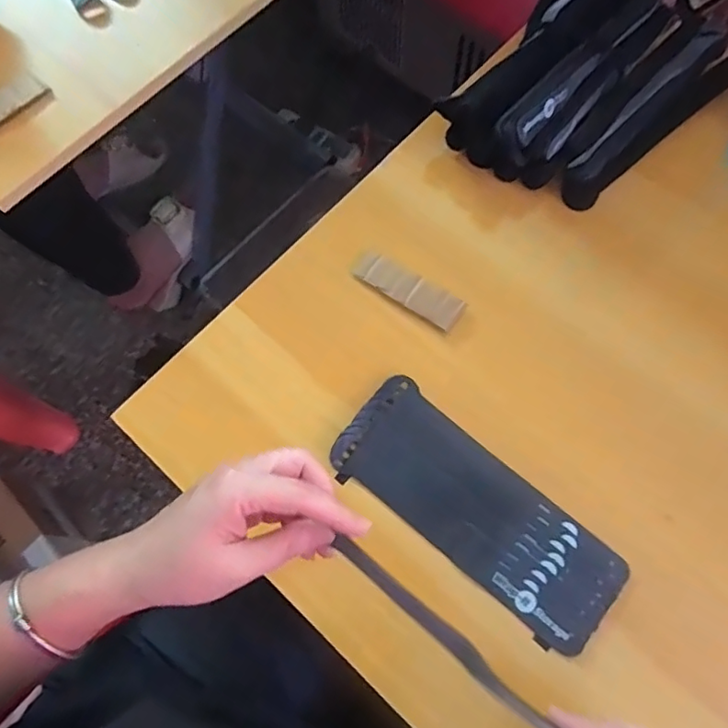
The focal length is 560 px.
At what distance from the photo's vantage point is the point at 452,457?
395 millimetres

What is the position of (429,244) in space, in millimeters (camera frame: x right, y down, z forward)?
(53, -96, 456)

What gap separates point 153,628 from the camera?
40.7 centimetres

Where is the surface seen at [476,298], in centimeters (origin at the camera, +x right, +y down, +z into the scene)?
(8.8, -5.2, 44.3)

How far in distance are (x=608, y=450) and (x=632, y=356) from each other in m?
0.07

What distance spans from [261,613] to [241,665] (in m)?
0.04

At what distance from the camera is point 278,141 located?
3.545ft

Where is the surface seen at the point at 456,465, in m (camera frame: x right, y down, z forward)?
(0.064, 0.071, 0.393)

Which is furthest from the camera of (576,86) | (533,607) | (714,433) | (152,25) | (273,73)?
(273,73)

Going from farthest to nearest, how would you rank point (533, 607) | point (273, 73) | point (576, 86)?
1. point (273, 73)
2. point (576, 86)
3. point (533, 607)

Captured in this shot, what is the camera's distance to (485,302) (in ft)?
1.45

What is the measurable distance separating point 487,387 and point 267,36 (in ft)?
3.05

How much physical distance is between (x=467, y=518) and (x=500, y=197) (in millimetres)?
269

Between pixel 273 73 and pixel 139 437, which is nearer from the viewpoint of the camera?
pixel 139 437

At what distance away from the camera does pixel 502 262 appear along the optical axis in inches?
18.14

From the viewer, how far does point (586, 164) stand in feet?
1.45

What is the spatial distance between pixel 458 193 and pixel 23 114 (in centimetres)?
36.6

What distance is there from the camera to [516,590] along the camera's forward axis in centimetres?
35.9

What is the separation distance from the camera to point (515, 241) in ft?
1.54

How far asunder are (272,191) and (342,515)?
0.94 metres

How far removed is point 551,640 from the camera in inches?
13.87

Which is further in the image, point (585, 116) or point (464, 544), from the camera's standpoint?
point (585, 116)

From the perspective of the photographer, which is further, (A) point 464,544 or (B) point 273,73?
(B) point 273,73
